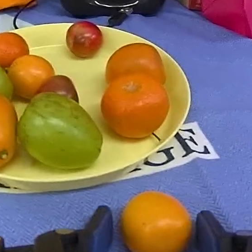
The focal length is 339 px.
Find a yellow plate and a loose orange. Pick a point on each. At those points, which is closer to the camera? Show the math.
Yellow plate: pixel (178, 108), depth ≈ 22.3 cm
Loose orange: pixel (155, 226), depth ≈ 13.9 cm
Compare the depths: 13.9 < 22.3
Closer to the camera: loose orange
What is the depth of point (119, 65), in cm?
22.3
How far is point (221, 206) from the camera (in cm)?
18.0
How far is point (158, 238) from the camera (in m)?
0.139
